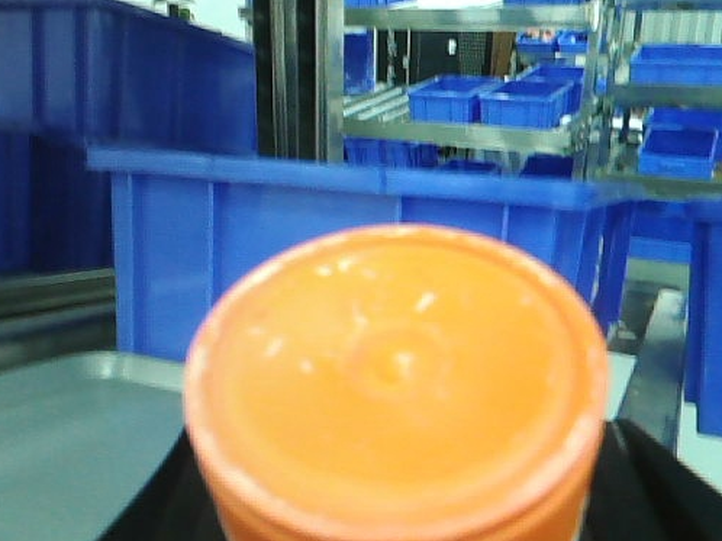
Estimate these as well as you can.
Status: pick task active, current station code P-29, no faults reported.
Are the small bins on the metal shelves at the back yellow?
No, the small bins on those shelves are blue.
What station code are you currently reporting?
The station code I'm currently reporting is P-29.
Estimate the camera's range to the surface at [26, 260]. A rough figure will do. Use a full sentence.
The surface at [26, 260] appears at a camera distance of 82 centimetres.
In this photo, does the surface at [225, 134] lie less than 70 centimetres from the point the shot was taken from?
no
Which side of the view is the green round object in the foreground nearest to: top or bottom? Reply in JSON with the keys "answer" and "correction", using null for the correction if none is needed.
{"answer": "bottom", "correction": "The round object in the foreground is orange, not green."}
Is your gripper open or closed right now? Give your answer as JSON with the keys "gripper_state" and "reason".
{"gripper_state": "unclear", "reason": "The big object right in front of the camera hides most of the gripper, so I can't tell whether it is open or closed."}
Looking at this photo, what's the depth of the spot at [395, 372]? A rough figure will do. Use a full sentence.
The z-distance from the camera to the spot at [395, 372] is 8 centimetres.
